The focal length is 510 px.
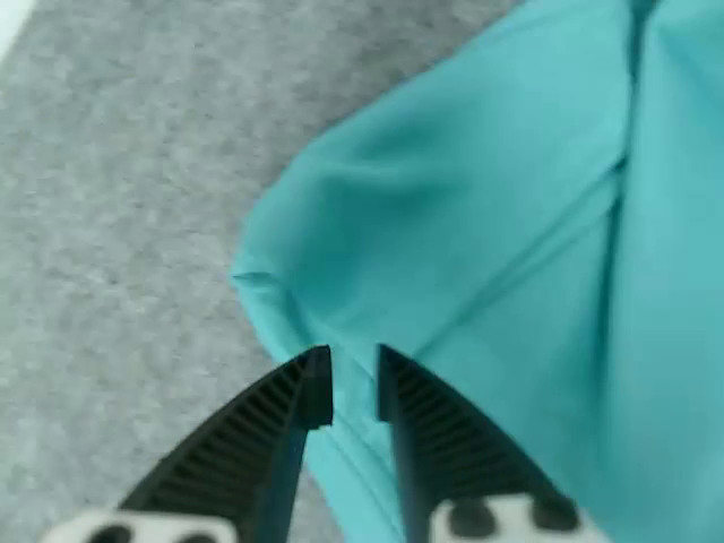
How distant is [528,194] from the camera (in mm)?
161

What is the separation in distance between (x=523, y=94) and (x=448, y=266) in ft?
0.192

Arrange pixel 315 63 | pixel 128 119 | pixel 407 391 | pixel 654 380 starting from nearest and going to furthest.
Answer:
pixel 407 391, pixel 654 380, pixel 315 63, pixel 128 119

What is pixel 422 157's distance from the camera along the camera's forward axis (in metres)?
0.169

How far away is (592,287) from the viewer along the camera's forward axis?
0.157m

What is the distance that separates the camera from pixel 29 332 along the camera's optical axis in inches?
8.50

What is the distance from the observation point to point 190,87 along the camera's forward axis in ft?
0.642

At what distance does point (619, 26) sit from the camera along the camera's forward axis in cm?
15.4

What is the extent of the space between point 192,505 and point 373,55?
15.0 cm

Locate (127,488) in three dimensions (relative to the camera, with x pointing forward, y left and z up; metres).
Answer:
(0.203, 0.092, -0.085)

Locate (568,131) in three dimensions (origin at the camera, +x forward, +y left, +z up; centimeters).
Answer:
(15.8, -6.4, 4.3)

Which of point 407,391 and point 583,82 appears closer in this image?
point 407,391

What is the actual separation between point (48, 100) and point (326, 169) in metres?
0.131

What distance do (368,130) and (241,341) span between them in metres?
0.088

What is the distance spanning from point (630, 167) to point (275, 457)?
0.430 ft

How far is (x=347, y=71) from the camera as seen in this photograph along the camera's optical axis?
0.585 ft

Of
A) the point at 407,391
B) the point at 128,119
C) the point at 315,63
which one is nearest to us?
the point at 407,391

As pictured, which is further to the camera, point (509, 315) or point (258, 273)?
point (258, 273)

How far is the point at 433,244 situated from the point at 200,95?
106 mm

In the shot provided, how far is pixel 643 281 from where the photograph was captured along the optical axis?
0.502 ft

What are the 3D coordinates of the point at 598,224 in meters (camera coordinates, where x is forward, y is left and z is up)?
(0.157, -0.073, 0.015)

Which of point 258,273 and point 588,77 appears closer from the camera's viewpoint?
point 588,77

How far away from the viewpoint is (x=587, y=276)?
0.157 m
